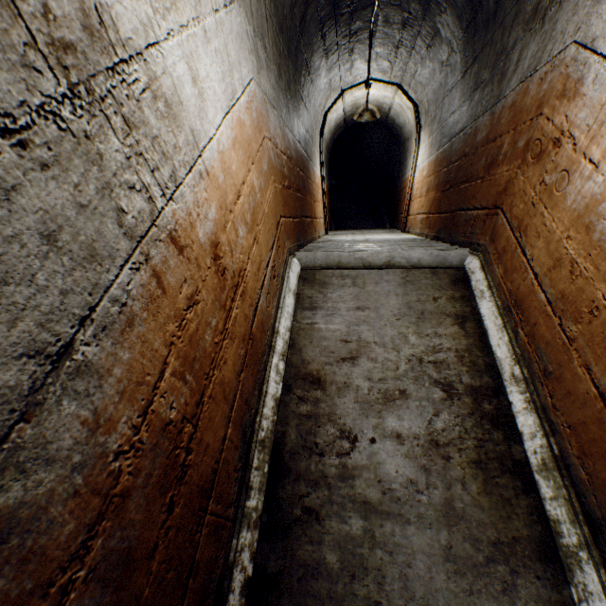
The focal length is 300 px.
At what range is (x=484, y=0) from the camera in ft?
7.81

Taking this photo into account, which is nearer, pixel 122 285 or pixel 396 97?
pixel 122 285

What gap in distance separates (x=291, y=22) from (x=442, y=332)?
283 centimetres

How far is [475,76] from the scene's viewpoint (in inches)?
109

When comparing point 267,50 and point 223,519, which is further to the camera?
point 267,50

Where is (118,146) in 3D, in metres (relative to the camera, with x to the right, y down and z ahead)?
(-0.47, -0.40, 0.78)

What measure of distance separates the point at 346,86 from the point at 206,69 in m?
4.26

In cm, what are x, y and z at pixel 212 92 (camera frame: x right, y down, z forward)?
(-39, -90, 130)

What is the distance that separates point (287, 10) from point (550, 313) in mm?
2875

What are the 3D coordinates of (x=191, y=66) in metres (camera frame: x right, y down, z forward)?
(-0.41, -0.88, 1.13)

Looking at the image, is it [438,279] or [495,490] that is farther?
[438,279]

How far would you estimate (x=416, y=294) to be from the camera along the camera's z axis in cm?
265

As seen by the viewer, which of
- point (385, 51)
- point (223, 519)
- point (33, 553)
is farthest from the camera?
point (385, 51)

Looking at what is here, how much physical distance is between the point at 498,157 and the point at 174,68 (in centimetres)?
236

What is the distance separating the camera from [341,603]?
1.49 m

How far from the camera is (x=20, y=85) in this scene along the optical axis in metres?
0.55

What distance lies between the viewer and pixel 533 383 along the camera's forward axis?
1.86m

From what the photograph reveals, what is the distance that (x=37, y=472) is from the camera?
58 centimetres

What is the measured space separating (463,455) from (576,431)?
580 mm

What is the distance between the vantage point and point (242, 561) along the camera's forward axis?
1.56 m

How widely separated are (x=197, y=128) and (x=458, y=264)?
2.47 metres

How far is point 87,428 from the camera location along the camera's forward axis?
69 cm

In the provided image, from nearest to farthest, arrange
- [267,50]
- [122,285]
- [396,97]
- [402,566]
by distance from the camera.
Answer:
[122,285] → [402,566] → [267,50] → [396,97]
